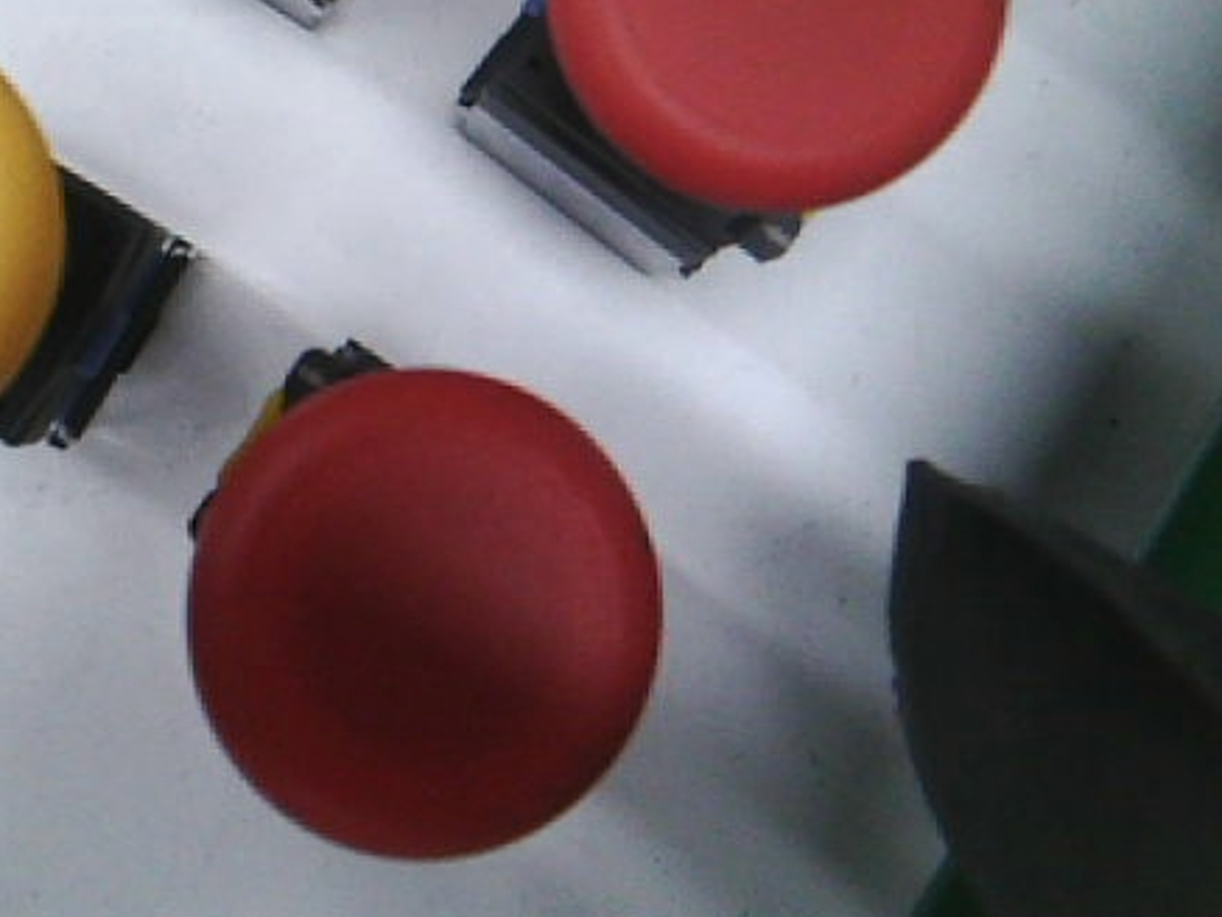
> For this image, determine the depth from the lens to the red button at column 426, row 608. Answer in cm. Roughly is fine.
11
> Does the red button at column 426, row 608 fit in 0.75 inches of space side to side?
Nope
